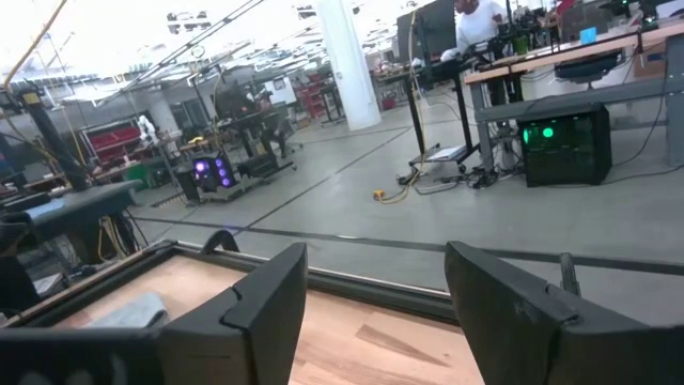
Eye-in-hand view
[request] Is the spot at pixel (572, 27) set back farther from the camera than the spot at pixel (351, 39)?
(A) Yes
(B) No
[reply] (B)
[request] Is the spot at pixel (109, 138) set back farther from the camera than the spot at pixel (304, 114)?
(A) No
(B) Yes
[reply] (A)
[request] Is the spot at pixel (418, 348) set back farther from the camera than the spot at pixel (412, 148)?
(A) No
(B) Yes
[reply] (A)
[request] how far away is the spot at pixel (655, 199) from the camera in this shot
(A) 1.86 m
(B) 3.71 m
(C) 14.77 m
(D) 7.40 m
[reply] (A)
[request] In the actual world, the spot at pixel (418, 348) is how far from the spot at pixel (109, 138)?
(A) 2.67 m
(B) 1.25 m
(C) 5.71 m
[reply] (C)
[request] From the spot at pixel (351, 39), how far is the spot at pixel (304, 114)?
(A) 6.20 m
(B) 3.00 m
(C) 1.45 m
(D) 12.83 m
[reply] (C)
